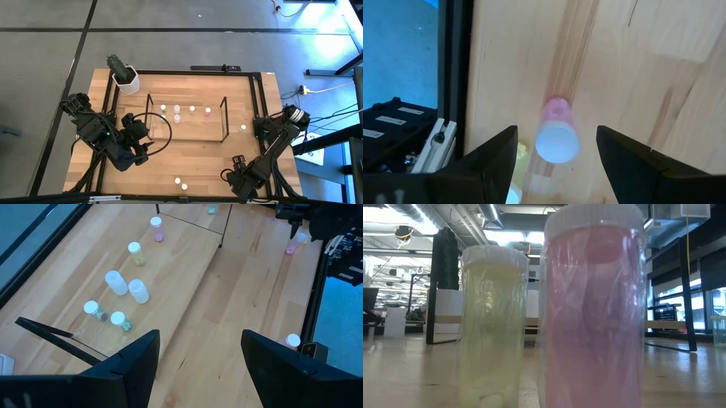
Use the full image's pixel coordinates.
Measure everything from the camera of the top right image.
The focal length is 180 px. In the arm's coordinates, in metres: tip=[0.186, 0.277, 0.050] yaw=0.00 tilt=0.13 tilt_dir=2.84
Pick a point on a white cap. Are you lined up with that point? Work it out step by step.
White cap: pixel (556, 131)
Going straight down, the gripper lands at: (562, 132)
Error right in the picture ≈ -0.003 m
Error up in the picture ≈ 0.004 m
Picture right, in the arm's axes = (cos(yaw), sin(yaw)) = (cos(0.00), sin(0.00)) = (1.000, 0.000)
Picture up, in the arm's axes = (-sin(yaw), cos(yaw)) = (0.000, 1.000)
Move = error right × picture right + error up × picture up = -0.003 × (1.000, 0.000) + 0.004 × (0.000, 1.000) = (-0.003, 0.004) m
Goal = tip + move = (0.186, 0.277) + (-0.003, 0.004) = (0.183, 0.281) m
Distance to move = √((-0.003)² + 0.004²) = 0.005 m
Lined up (within 0.02 m)? 0.005 < 0.02, so yes
